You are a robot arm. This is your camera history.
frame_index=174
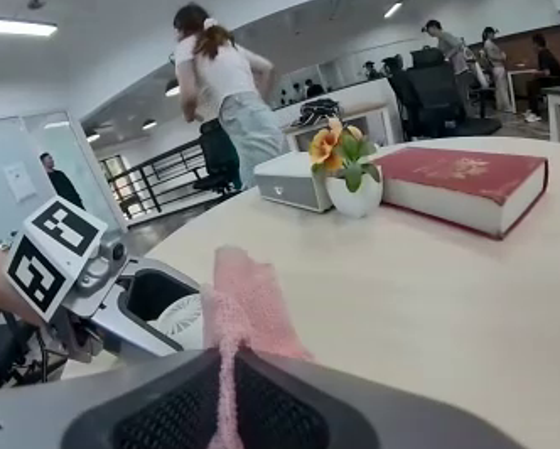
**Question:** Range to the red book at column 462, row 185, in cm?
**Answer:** 30

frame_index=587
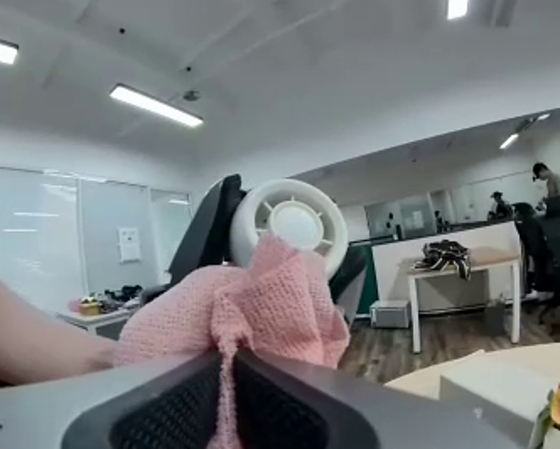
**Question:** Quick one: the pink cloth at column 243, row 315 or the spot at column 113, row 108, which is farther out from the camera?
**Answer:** spot at column 113, row 108

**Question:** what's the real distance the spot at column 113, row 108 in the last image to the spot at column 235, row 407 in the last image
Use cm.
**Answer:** 422

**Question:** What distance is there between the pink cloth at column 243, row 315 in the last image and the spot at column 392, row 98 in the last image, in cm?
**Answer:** 373

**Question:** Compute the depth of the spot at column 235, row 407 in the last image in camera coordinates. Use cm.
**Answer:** 9

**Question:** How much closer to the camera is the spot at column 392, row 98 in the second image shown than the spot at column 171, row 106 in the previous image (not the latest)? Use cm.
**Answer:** 147

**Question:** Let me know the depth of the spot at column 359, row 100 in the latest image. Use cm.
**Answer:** 326

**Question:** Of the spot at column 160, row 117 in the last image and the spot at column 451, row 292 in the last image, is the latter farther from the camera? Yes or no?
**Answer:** no

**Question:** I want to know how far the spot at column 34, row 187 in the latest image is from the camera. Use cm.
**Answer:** 212

